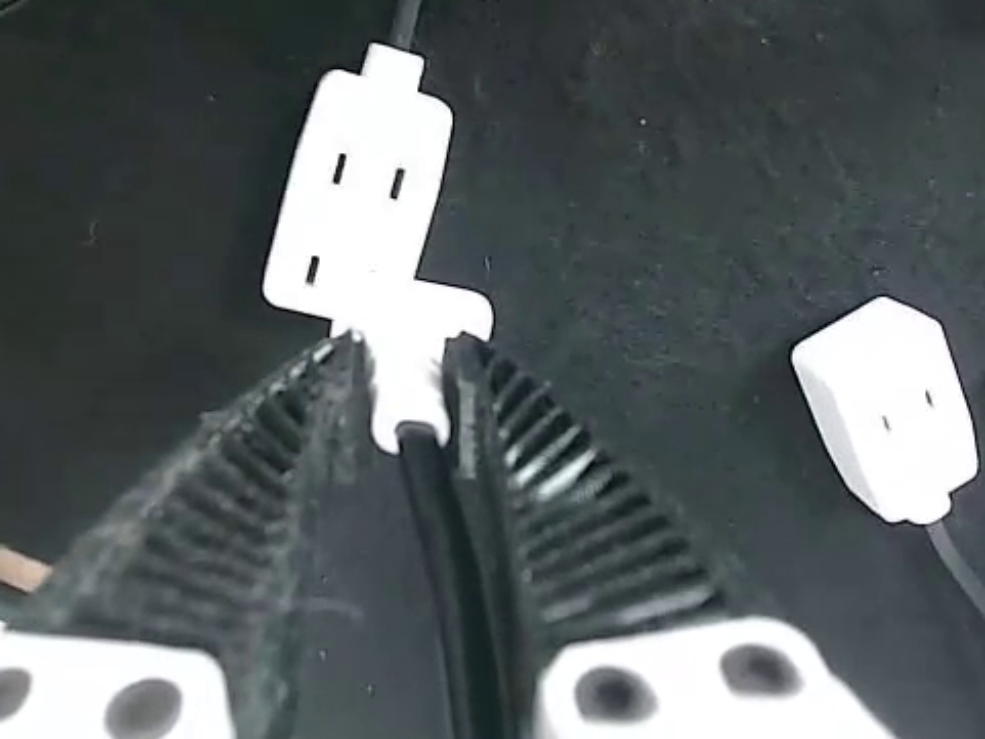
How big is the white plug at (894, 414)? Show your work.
True span ≈ 5.7 cm
Edges: (853, 312), (936, 519)
Apparent span = sqrt((936 - 853)^2 + (519 - 312)^2) = 223 px
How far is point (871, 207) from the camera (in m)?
0.224
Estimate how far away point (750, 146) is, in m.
0.215
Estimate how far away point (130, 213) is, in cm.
19.4
